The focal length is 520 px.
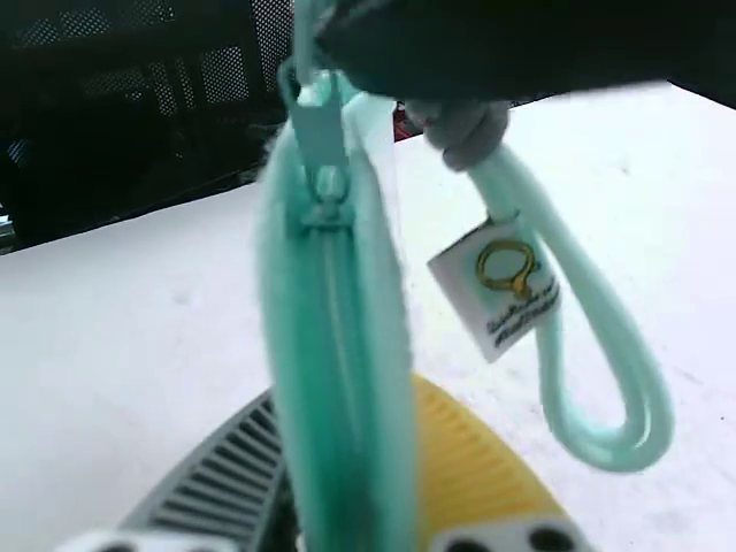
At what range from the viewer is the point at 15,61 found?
1.419 feet

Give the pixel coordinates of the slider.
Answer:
(324, 190)

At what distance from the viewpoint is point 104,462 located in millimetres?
284

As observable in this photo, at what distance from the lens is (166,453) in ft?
0.942

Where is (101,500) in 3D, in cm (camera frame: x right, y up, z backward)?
(-13.8, -11.7, -26.9)

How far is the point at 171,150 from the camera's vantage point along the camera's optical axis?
573mm

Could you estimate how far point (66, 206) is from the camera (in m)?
0.562

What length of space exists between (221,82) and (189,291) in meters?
0.275

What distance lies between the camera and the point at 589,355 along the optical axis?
1.084 ft

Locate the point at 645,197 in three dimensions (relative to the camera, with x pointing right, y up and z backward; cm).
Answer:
(23.8, 6.6, -44.7)

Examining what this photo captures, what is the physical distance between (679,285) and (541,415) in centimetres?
15.8

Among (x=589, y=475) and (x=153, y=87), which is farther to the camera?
(x=153, y=87)

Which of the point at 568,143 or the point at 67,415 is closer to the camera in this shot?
the point at 67,415

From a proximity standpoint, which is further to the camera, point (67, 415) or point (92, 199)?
point (92, 199)

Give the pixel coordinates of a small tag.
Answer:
(497, 289)

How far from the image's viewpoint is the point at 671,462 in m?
0.276

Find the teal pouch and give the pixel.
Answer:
[339,381]

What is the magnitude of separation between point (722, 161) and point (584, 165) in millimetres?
129

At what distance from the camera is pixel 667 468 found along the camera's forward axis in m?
0.273

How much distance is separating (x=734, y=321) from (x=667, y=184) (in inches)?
6.30
